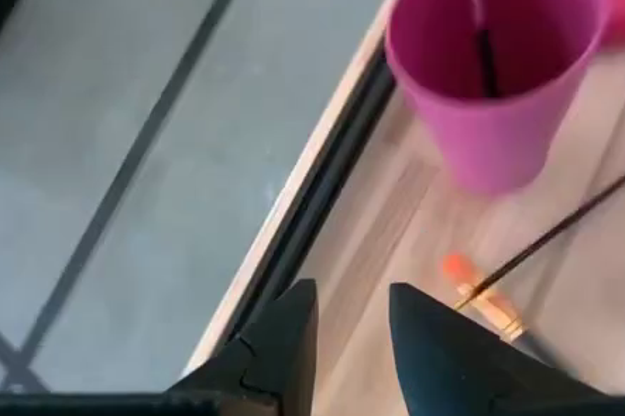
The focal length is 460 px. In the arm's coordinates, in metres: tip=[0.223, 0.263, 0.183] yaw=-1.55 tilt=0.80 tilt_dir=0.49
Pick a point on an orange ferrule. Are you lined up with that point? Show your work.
Orange ferrule: pixel (480, 302)
Spot straight below the gripper: (463, 348)
Error right in the picture ≈ 0.012 m
Error up in the picture ≈ 0.024 m
Picture right, in the arm's axes = (cos(yaw), sin(yaw)) = (cos(-1.55), sin(-1.55)) = (0.021, -1.000)
Picture up, in the arm's axes = (-sin(yaw), cos(yaw)) = (1.000, 0.021)
Move = error right · picture right + error up · picture up = 0.012 · (0.021, -1.000) + 0.024 · (1.000, 0.021) = (0.024, -0.011) m
Target = tip + move = (0.223, 0.263) + (0.024, -0.011) = (0.247, 0.252) m
Distance to move = √(0.024² + (-0.011)²) = 0.026 m
Lined up (within 0.02 m)? 0.026 ≥ 0.02, so no
